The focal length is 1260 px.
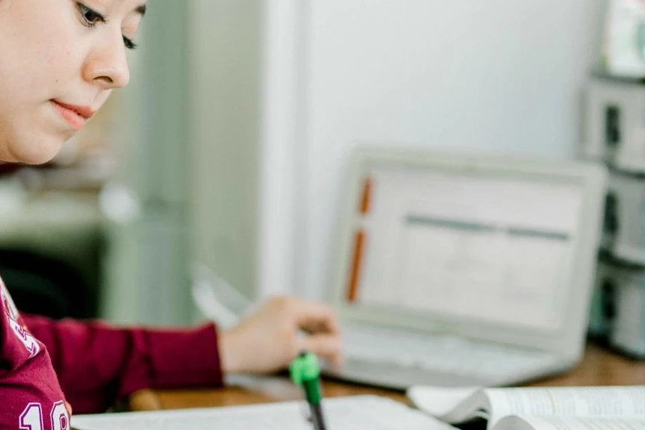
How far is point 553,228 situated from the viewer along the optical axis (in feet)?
4.50

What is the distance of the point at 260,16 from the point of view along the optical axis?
156 centimetres

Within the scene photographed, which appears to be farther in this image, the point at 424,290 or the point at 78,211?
the point at 78,211

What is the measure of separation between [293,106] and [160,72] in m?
1.13

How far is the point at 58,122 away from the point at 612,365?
2.32 feet

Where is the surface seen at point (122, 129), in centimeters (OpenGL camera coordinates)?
(-50, 21, -314)

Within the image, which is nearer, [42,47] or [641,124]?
[42,47]

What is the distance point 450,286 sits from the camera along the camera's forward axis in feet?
4.70

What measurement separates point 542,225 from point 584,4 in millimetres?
332

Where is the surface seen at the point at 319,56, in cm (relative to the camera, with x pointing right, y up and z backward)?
(0, 19, -153)

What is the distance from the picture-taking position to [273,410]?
3.71 ft

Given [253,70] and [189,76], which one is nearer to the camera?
[253,70]

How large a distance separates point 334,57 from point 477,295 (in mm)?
343

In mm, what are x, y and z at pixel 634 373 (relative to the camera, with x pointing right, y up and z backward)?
(320, -163, -1309)

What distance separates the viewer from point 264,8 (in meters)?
1.54

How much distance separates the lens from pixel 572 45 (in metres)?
1.56

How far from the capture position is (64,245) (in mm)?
2790

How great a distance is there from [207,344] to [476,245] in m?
0.35

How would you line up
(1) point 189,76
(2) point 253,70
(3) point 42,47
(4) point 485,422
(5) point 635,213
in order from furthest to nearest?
(1) point 189,76, (2) point 253,70, (5) point 635,213, (4) point 485,422, (3) point 42,47

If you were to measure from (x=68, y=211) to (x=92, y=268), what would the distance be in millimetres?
156

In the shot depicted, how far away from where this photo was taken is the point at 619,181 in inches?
55.7

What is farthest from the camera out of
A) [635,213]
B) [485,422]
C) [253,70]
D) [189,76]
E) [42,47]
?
[189,76]

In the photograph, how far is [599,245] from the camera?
1.40m
